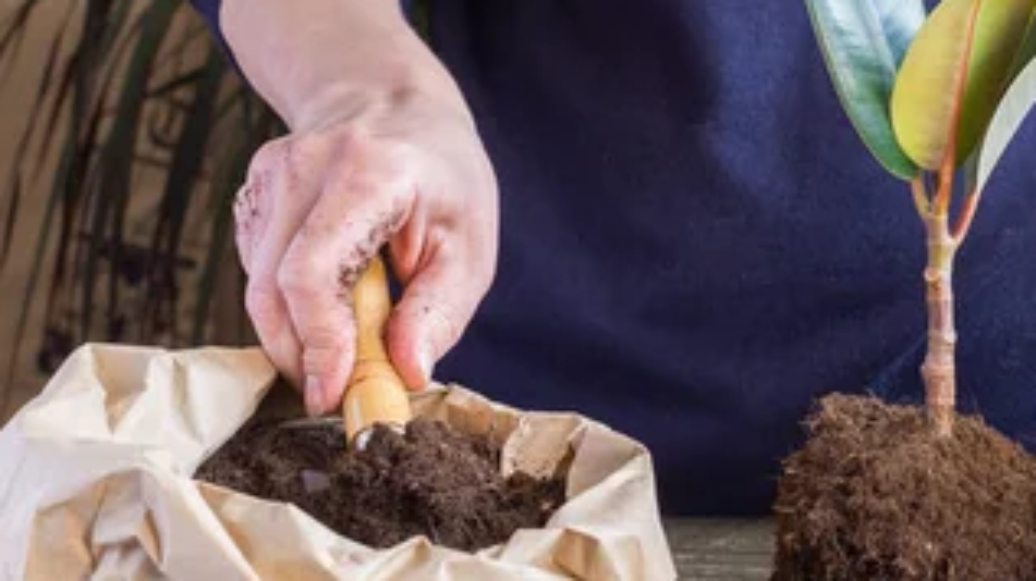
How far from the camera would you say the wooden scoop located at (367, 370) is (m)?
1.07
How far from the camera would you say point (808, 331) is (m)?
1.42
How far from the camera would you say point (73, 572) is (m)?
0.98
How far from the camera would you say point (622, 34) is (m)?
1.42
How far from the camera would you say point (818, 305) is (m)?
1.42
Estimate the real-world distance between the wooden scoop located at (367, 370) and point (818, 305). [m]
0.37
Now find how far point (808, 331) is from point (73, 572). [m]
0.50
